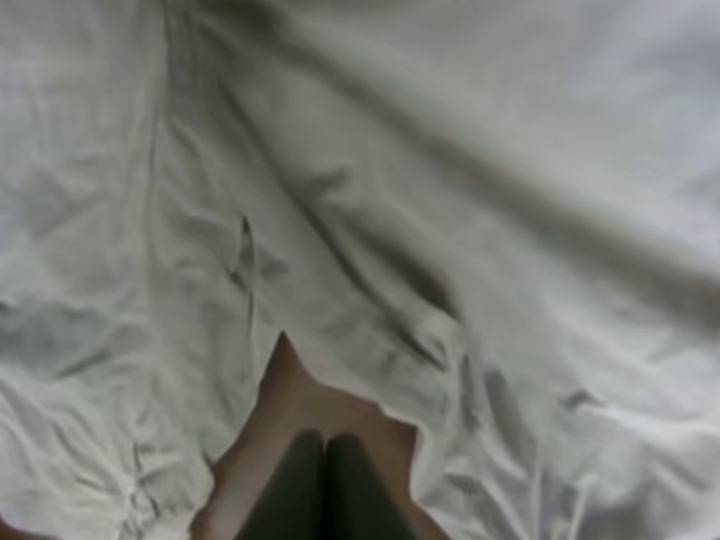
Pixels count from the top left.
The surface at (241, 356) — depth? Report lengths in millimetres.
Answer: 241
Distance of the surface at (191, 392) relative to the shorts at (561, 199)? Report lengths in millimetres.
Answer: 176
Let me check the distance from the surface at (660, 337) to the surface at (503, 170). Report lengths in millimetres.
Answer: 71
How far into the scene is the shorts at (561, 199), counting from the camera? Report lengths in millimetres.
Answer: 179
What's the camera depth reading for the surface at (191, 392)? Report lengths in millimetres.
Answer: 258
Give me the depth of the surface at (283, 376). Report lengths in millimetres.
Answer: 237
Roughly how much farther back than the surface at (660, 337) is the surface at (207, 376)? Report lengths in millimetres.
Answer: 67
